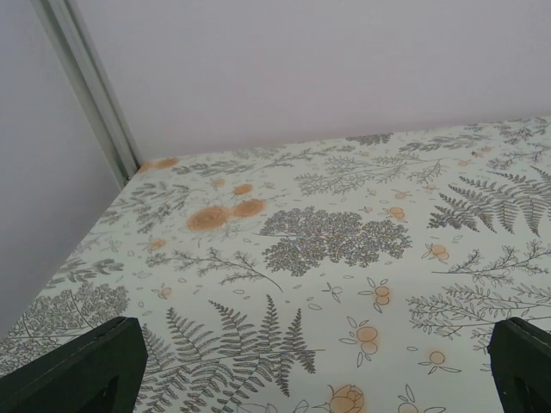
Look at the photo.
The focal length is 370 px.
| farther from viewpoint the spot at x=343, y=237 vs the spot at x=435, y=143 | the spot at x=435, y=143 |
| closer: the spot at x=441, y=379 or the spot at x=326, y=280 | the spot at x=441, y=379 |
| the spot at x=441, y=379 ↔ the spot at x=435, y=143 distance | 29.5cm |
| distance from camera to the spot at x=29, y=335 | 28.3cm |
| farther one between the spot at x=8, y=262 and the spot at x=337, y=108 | the spot at x=337, y=108 |
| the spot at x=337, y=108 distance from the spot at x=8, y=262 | 37.5cm |
